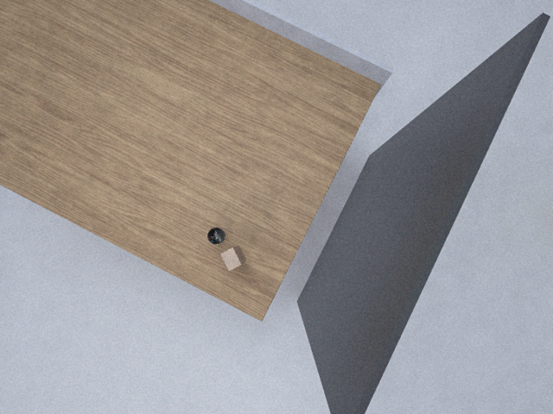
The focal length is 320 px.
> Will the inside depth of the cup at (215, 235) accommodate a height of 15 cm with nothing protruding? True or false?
False.
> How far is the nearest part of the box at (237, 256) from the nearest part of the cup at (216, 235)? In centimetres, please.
4 cm.
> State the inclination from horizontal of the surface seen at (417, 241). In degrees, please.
90°.
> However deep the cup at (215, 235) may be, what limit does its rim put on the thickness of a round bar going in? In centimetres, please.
6 cm.
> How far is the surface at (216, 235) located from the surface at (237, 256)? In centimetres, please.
21 cm.
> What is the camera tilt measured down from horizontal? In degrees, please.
86°.
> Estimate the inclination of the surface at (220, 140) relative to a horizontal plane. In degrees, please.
0°.
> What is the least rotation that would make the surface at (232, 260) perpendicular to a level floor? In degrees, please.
90°.
